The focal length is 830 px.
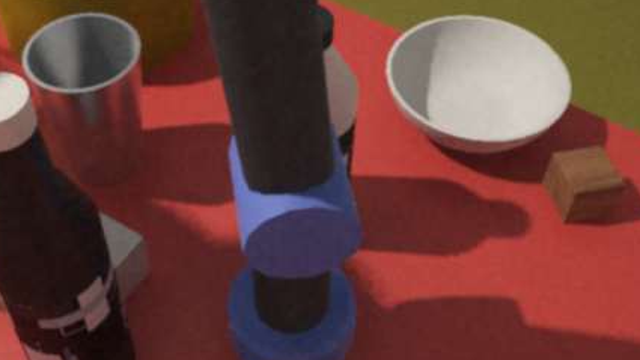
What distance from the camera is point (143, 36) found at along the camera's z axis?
2.105ft

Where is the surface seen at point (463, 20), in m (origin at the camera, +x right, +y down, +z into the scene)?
(0.112, -0.126, 0.658)

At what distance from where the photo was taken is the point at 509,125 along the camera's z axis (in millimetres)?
641

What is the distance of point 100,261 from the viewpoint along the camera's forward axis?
0.41 m

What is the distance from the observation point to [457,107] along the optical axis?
0.65 m

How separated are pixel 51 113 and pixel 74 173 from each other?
7.6 cm

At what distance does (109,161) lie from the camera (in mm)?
571

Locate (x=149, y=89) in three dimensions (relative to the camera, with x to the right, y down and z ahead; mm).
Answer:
(-137, -72, 660)

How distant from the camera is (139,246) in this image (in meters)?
0.52

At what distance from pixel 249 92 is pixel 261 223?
0.07 m

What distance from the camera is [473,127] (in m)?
0.64

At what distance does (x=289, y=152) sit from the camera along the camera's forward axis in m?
0.36
